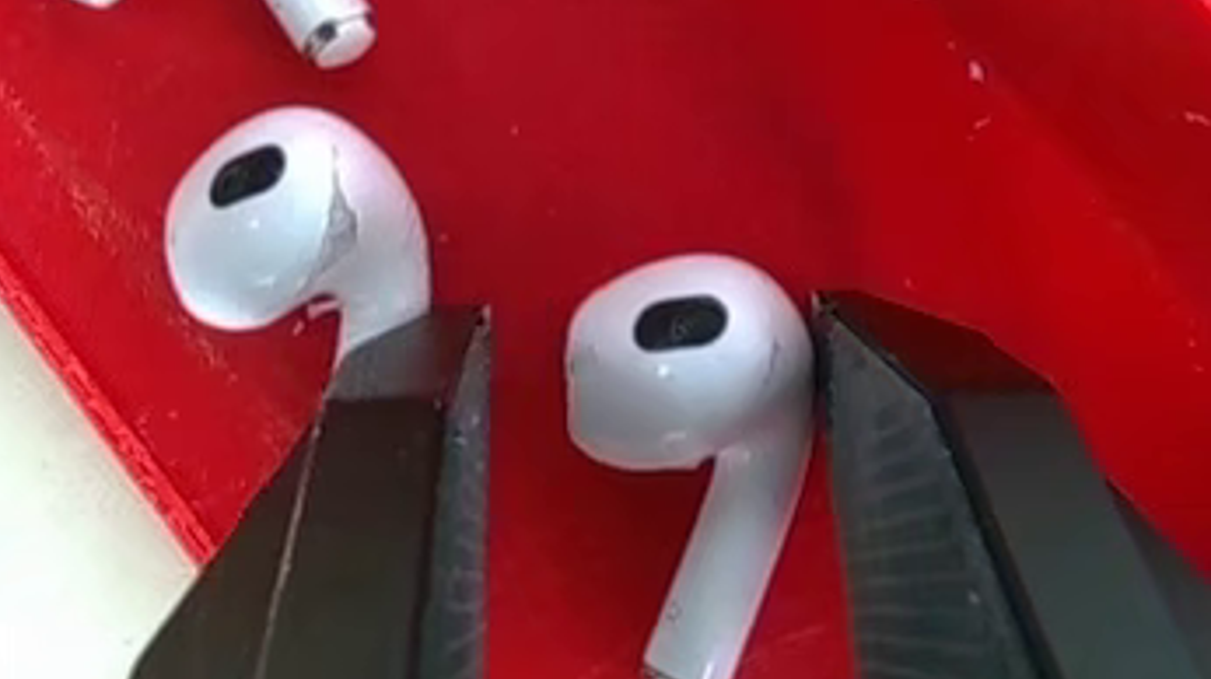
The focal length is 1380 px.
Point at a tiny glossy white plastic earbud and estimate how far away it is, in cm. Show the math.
Position in the image: (295, 215)
Edge pixels: (184, 299), (405, 178)
Apparent span = sqrt((405 - 184)^2 + (299 - 178)^2) = 252 px
True span ≈ 2.0 cm
Depth = focal length * true span / apparent span = 1380 * 2.0 / 252 = 11.0 cm
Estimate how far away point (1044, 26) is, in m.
0.10
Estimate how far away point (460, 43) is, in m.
0.12
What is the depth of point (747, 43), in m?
0.12
